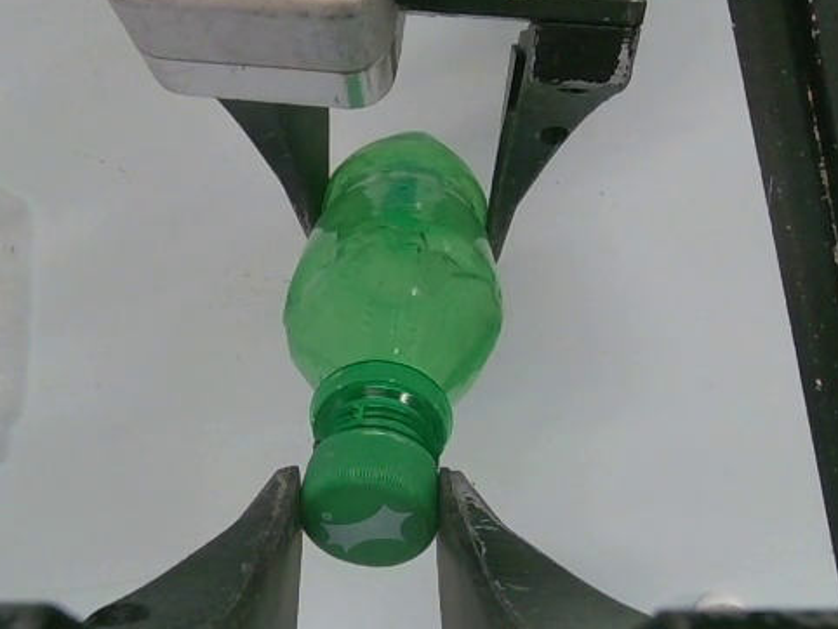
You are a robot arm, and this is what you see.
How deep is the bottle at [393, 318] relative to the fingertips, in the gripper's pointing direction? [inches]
1.6 in
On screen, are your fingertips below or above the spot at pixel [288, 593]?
above
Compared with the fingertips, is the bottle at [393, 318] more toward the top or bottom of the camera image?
top
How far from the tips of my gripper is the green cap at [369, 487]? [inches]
0.6 in
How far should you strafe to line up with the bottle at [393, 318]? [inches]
right 0.2 in
